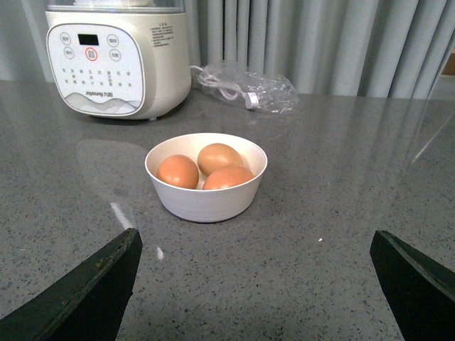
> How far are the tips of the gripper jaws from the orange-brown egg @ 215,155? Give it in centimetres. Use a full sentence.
The distance from the fingertips to the orange-brown egg @ 215,155 is 20.5 centimetres.
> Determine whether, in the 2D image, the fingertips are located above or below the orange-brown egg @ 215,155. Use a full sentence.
In the 2D image, the fingertips are below the orange-brown egg @ 215,155.
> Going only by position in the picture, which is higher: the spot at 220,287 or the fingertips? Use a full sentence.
The fingertips are higher in the picture.
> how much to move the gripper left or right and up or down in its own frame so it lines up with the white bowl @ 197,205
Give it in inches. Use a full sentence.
The sideways and vertical offset from the gripper's axis to the white bowl @ 197,205 is 1.4 inches to the left and 3.0 inches down.
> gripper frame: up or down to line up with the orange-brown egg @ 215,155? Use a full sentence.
In the end effector's frame, pointing straight at the orange-brown egg @ 215,155 requires the gripper to move down.
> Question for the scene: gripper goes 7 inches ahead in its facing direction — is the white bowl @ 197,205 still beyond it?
no
